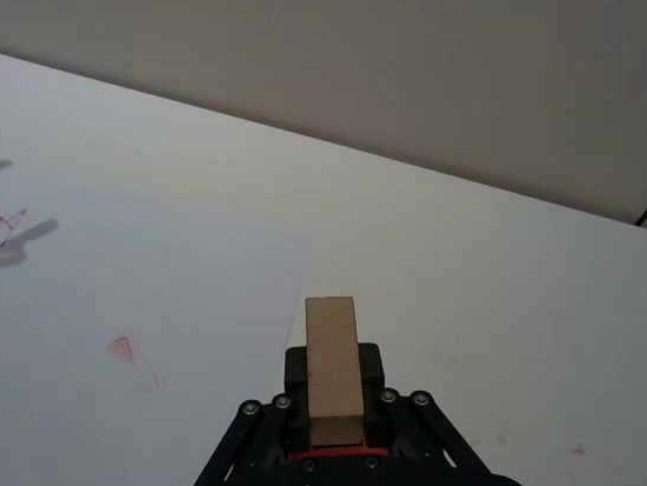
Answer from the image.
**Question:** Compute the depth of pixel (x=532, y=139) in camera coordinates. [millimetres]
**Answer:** The depth is 377 mm.

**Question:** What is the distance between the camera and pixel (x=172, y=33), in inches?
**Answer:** 15 in.

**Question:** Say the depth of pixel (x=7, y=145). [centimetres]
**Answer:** Maybe 34 cm.

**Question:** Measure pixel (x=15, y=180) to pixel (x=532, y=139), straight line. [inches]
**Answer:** Just about 16 in.

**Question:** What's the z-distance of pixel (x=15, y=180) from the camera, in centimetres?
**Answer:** Its depth is about 32 cm.

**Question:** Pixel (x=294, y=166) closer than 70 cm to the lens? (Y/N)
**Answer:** Y

